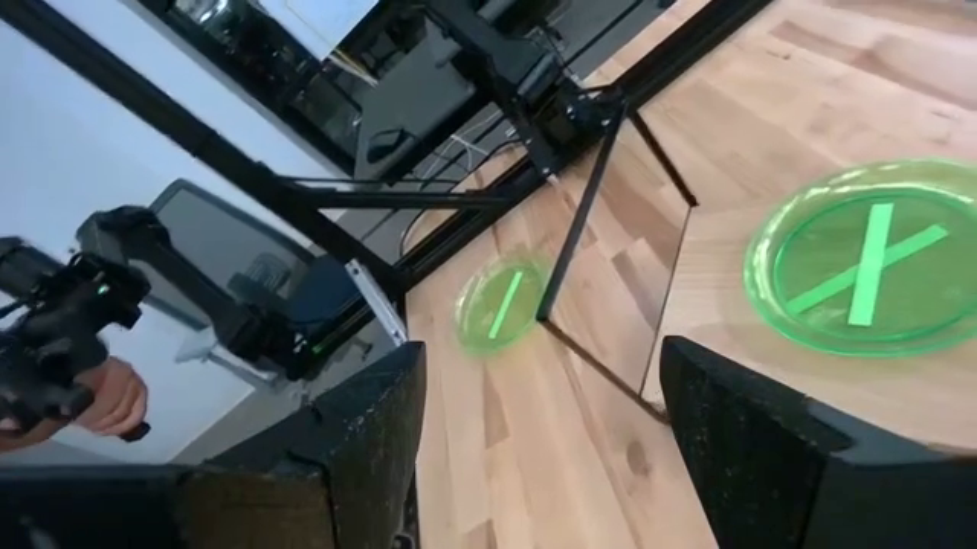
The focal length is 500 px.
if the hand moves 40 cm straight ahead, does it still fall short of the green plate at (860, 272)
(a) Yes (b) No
b
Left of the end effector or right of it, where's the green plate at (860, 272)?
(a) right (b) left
a
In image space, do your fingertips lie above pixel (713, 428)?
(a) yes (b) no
a
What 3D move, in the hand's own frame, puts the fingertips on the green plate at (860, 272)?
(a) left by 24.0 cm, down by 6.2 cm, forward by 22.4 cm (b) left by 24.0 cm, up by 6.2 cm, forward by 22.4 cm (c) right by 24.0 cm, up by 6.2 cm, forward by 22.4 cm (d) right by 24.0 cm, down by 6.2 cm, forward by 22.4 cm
d
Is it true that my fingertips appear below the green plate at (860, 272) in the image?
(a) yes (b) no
a
